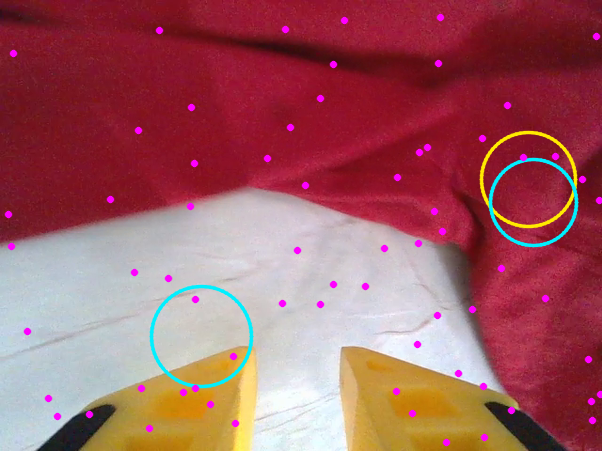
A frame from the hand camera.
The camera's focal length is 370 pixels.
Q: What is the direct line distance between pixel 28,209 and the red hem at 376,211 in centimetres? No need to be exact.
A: 10 cm
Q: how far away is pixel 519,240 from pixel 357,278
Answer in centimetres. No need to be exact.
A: 7 cm
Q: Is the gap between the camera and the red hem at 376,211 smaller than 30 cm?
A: Yes
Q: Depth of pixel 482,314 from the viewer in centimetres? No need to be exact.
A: 15 cm
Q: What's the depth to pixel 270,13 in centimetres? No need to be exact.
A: 11 cm
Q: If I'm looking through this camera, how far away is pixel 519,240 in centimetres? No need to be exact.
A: 15 cm
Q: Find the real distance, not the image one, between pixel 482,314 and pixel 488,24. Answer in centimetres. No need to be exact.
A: 11 cm
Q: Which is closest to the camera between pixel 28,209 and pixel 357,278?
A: Pixel 28,209
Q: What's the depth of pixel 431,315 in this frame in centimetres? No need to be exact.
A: 15 cm
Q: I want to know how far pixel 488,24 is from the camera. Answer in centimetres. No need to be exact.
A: 13 cm
